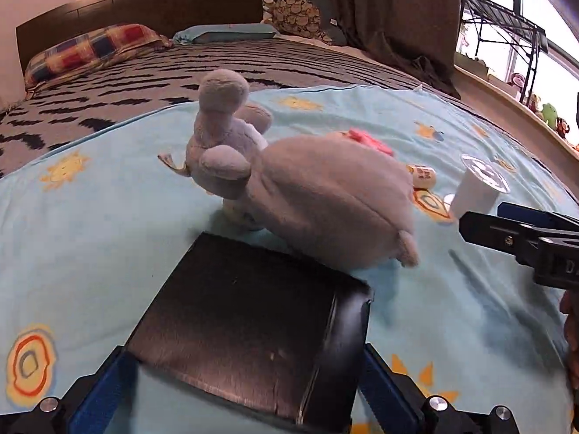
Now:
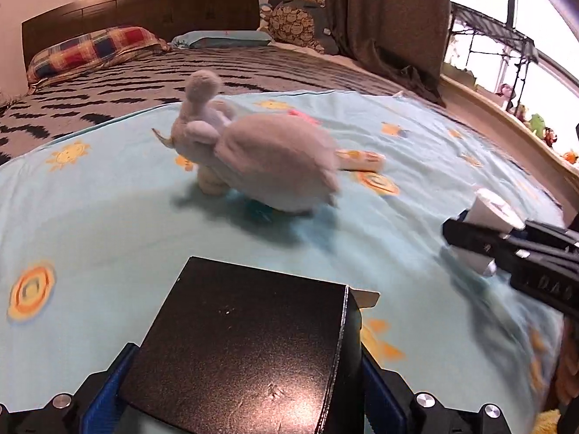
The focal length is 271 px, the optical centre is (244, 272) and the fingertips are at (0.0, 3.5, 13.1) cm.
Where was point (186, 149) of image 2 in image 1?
[206, 181]
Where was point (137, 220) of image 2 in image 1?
[151, 265]
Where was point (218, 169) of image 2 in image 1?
[251, 209]
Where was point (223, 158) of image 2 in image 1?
[259, 203]
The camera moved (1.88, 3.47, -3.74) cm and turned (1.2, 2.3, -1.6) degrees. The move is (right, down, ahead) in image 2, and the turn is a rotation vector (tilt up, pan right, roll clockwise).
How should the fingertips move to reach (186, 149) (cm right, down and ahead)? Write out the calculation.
In image 1: (206, 181)
Lens distortion: too large to triangulate
Estimated depth ≈ 15.2 cm
Right of the camera ≈ -3.6 cm
Down from the camera ≈ -7.5 cm
Offset = (right, down, depth) - fingertips = (-3.6, -7.5, 15.2) - (0.0, 3.5, 13.1) = (-3.6, -11.0, 2.1) cm
Between the fingers? no
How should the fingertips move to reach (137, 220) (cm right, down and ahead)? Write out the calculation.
In image 1: (151, 265)
Lens distortion: too large to triangulate
Estimated depth ≈ 17.8 cm
Right of the camera ≈ -7.5 cm
Down from the camera ≈ -3.7 cm
Offset = (right, down, depth) - fingertips = (-7.5, -3.7, 17.8) - (0.0, 3.5, 13.1) = (-7.5, -7.2, 4.7) cm
Between the fingers? no
